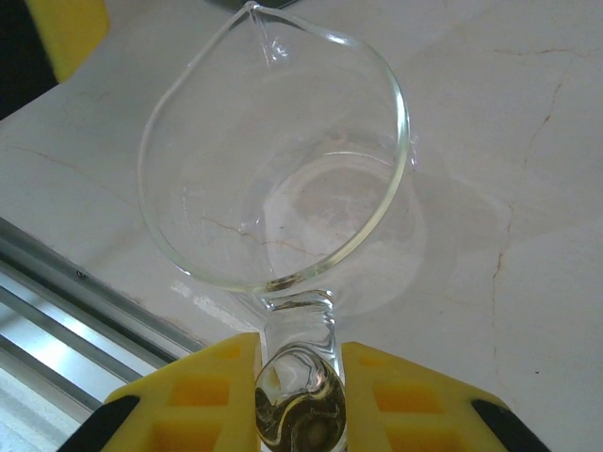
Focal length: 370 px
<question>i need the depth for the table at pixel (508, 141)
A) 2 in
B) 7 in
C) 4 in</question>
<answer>B</answer>
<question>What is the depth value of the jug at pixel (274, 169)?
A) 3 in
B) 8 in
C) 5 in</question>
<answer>B</answer>
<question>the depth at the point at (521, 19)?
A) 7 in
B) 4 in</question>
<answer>A</answer>
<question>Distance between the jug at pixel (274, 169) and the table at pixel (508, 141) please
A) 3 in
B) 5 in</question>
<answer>B</answer>
